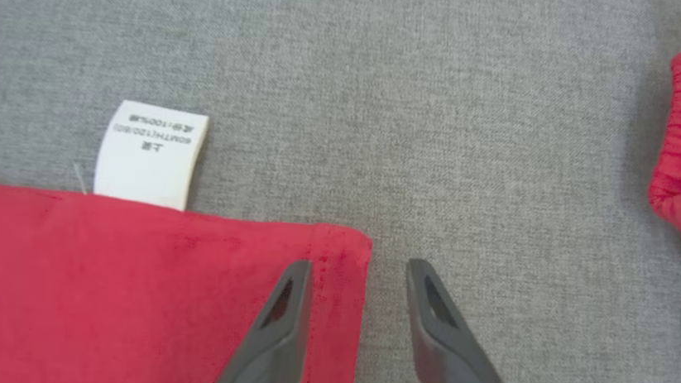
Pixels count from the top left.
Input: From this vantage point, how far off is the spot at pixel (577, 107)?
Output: 140 millimetres
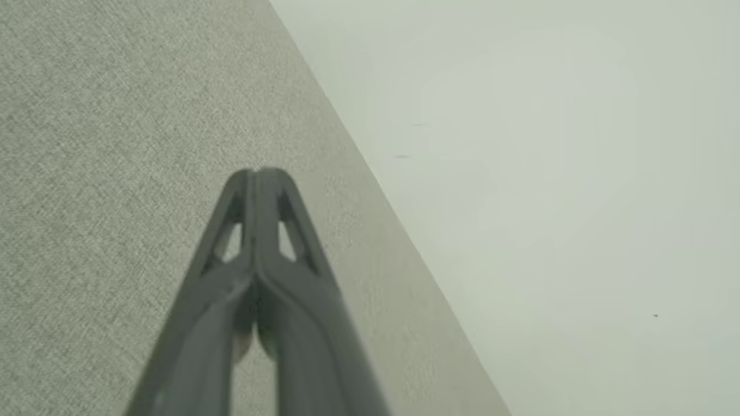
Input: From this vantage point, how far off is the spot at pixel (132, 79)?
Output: 212 millimetres
